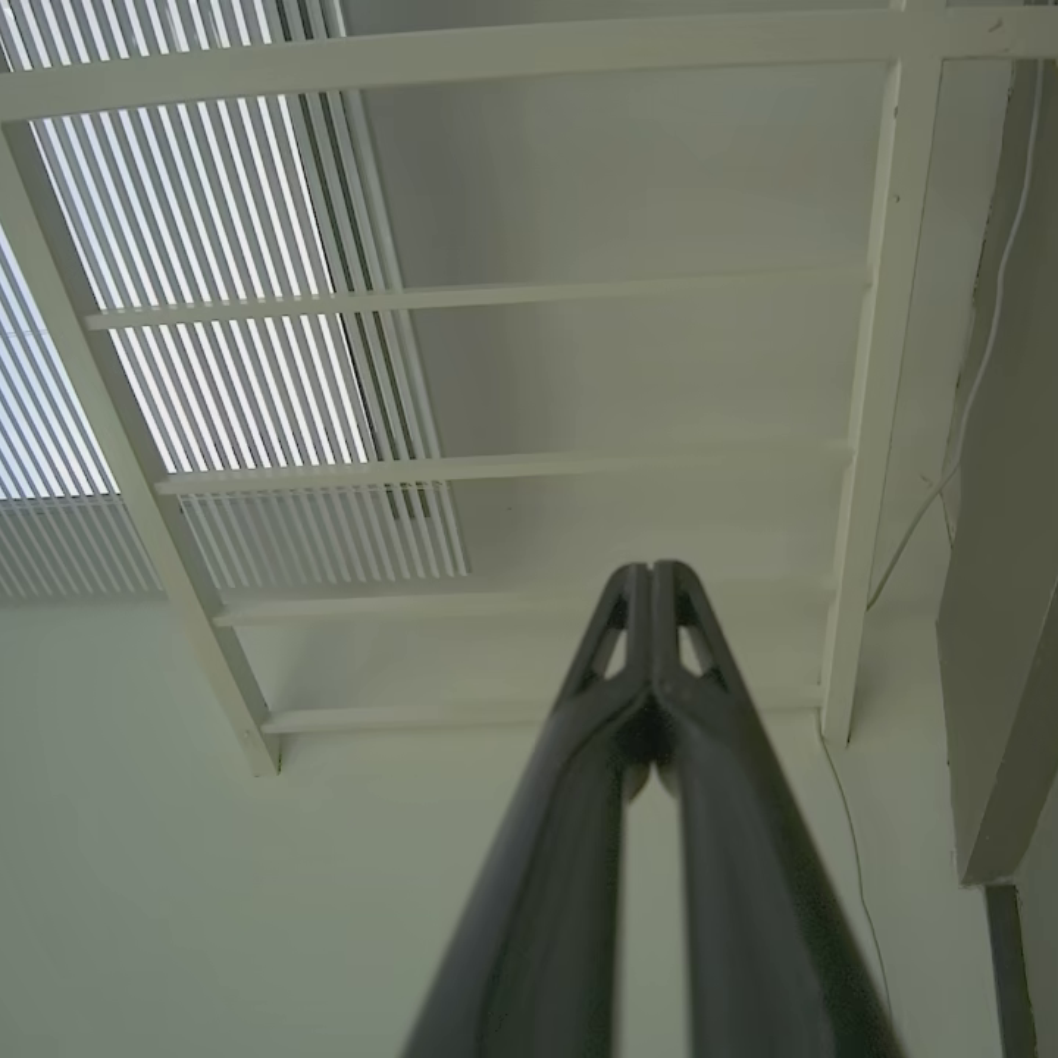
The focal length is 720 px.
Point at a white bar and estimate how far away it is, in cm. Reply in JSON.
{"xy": [913, 85], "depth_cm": 60.6}
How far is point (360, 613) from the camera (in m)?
1.018
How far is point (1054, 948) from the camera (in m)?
0.884
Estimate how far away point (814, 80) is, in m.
0.810
